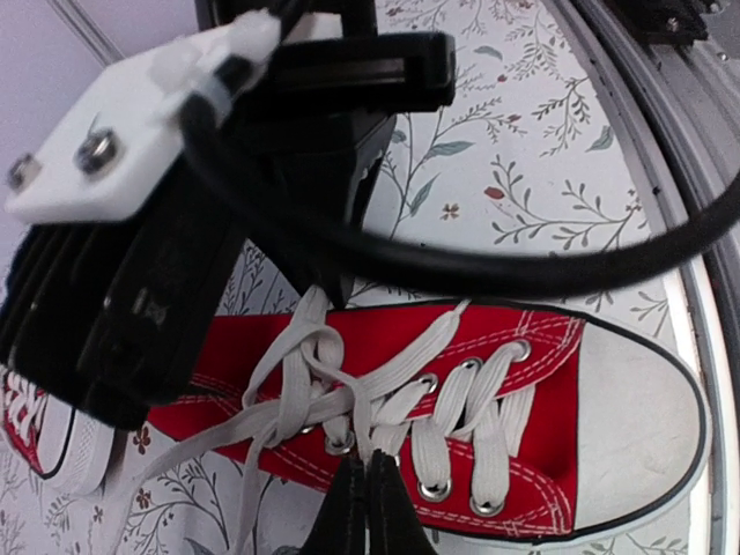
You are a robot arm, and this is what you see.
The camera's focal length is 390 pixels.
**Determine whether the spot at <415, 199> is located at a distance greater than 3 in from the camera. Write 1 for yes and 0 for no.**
1

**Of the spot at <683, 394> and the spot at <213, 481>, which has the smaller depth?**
It looks like the spot at <683, 394> is nearer.

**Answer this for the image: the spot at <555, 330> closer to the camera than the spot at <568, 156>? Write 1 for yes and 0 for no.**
1

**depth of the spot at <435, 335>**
Its depth is about 5.3 in.

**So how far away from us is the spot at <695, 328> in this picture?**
Looks like 5.6 in.

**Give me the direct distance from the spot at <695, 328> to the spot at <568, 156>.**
About 4.4 in.

